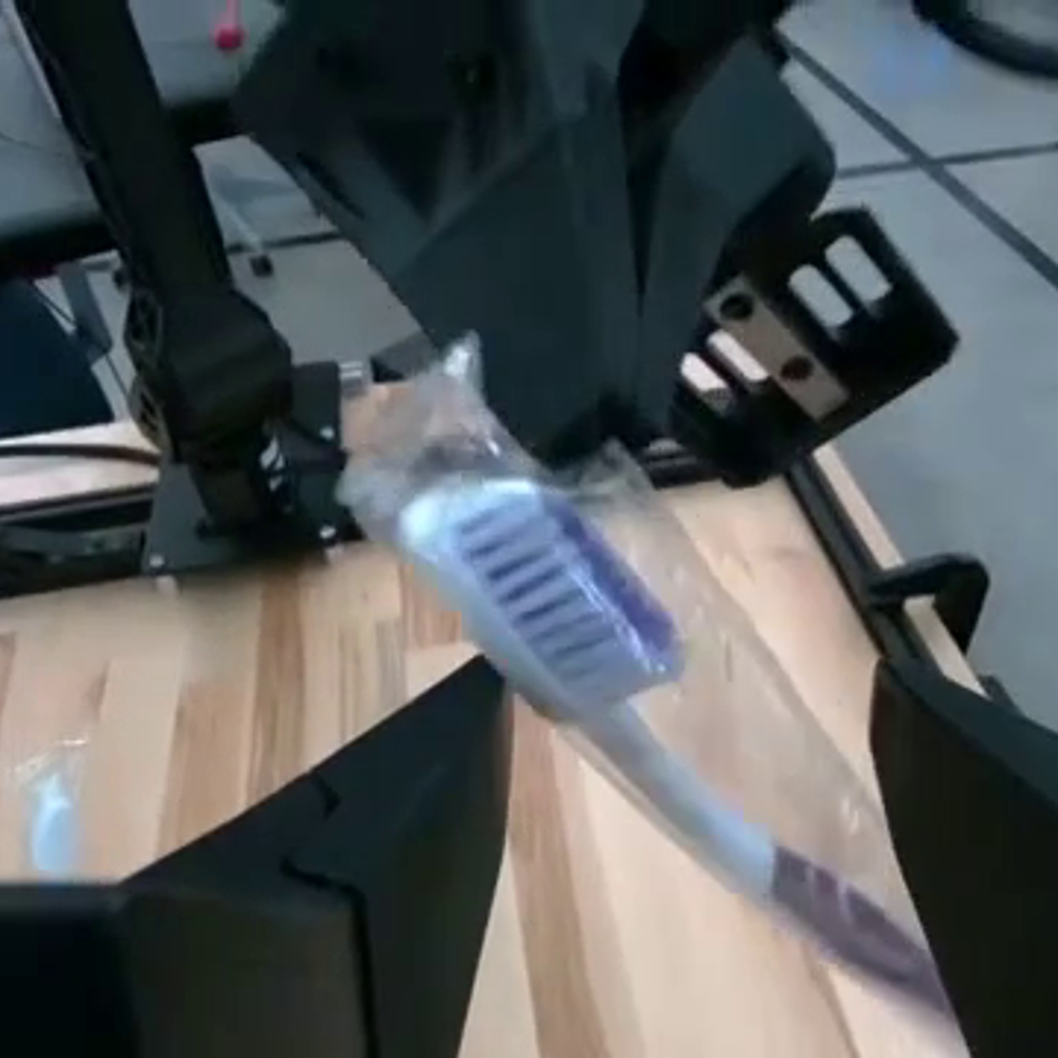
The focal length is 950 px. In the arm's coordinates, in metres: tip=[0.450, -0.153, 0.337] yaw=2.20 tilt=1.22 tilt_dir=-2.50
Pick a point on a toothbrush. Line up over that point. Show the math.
Toothbrush: pixel (574, 630)
Where the gripper would land: below the picture
Gap right in the picture: about -0.013 m
Gap up in the picture: about -0.008 m, ignoring height (the point only appears above the landing spot because of the viewpoint)
Picture right, in the arm's axes = (cos(yaw), sin(yaw)) = (cos(2.20), sin(2.20)) = (-0.589, 0.808)
Picture up, in the arm's axes = (-sin(yaw), cos(yaw)) = (-0.808, -0.589)
Move = gap right * picture right + gap up * picture up = -0.013 * (-0.589, 0.808) + (-0.008) * (-0.808, -0.589) = (0.014, -0.006) m
Goal = tip + move = (0.450, -0.153) + (0.014, -0.006) = (0.464, -0.159) m
Distance to move = sqrt(0.014^2 + (-0.006)^2) = 0.015 m
Lined up to begin with (within 0.02 m)? 0.015 < 0.02, so yes
